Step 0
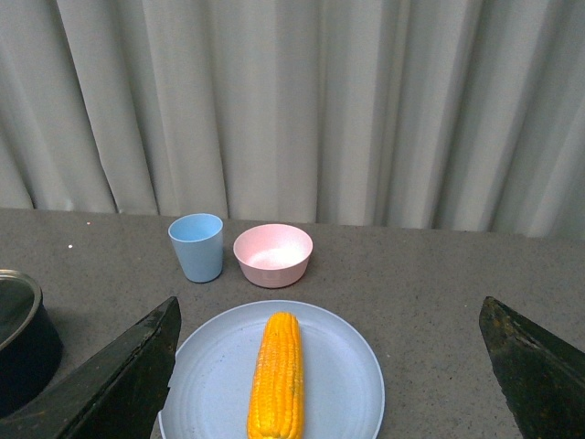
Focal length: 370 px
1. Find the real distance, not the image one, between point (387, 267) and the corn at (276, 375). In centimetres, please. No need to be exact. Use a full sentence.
The distance separating point (387, 267) and the corn at (276, 375) is roughly 30 centimeters.
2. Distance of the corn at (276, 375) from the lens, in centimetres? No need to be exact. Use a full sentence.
The estimated depth of the corn at (276, 375) from the camera is 35 centimeters.
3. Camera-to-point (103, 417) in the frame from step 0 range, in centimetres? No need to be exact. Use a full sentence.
The camera sees point (103, 417) in the frame from step 0 at a depth of 7 centimeters.
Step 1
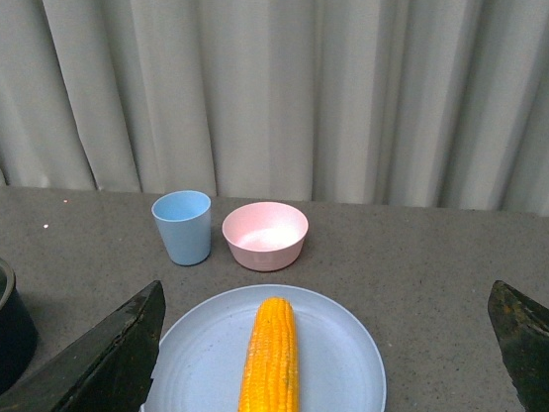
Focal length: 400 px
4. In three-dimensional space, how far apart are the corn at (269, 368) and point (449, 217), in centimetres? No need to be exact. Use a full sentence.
A string stretched from the corn at (269, 368) to point (449, 217) would measure 44 centimeters.
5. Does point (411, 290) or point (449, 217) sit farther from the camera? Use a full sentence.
Checking point (411, 290) against point (449, 217), the farther from the camera turns out to be point (449, 217).
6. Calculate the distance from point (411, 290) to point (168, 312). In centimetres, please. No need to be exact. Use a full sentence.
From point (411, 290) to point (168, 312) it is 31 centimeters.
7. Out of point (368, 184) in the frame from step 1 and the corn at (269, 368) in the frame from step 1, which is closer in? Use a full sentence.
Of the two, point (368, 184) in the frame from step 1 and the corn at (269, 368) in the frame from step 1, the one nearest the camera is the corn at (269, 368) in the frame from step 1.
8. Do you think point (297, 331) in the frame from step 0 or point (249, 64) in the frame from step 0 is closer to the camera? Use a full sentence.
Comparing point (297, 331) in the frame from step 0 with point (249, 64) in the frame from step 0, the nearer to the camera is point (297, 331) in the frame from step 0.
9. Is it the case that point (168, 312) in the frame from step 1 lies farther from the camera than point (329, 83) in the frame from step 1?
no
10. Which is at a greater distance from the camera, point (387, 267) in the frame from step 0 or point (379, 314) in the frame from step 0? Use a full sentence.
Between point (387, 267) in the frame from step 0 and point (379, 314) in the frame from step 0, the more distant from the lens is point (387, 267) in the frame from step 0.
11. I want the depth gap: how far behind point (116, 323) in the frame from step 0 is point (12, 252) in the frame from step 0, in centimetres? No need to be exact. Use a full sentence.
Relative to point (116, 323) in the frame from step 0, point (12, 252) in the frame from step 0 is further back by 14 centimeters.
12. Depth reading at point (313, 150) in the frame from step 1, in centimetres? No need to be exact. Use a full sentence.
By my estimate, point (313, 150) in the frame from step 1 is 67 centimeters from the camera.
